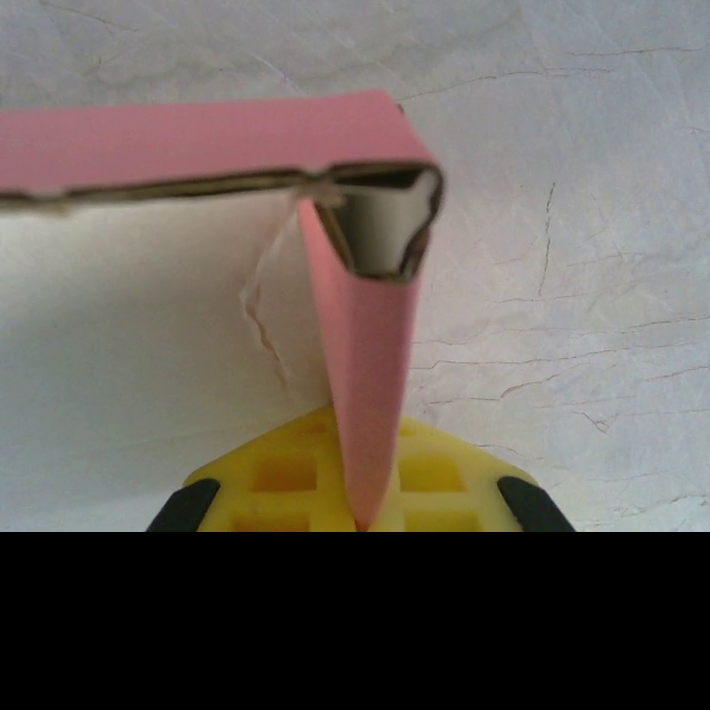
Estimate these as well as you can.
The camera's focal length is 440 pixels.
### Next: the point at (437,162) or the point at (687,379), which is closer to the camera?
point at (437,162)

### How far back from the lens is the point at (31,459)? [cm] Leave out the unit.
14.7

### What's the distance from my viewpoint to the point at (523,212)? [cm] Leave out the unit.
17.6

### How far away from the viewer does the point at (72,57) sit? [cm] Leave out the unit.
13.5

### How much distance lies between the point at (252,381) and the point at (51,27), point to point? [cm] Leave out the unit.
13.2

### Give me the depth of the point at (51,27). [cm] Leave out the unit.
13.3

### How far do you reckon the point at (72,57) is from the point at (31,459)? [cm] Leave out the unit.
13.4

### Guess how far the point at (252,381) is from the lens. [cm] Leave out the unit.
16.0

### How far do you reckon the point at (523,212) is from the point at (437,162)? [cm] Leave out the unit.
4.3

